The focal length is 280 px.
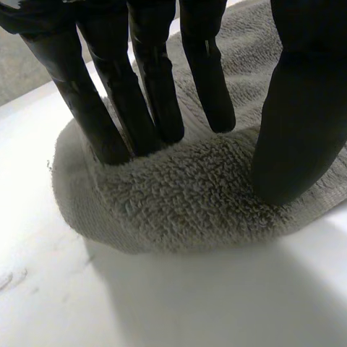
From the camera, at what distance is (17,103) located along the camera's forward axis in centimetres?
58.4

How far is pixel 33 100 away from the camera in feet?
1.818

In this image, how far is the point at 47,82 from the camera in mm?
632

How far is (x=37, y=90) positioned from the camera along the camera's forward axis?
0.601 m
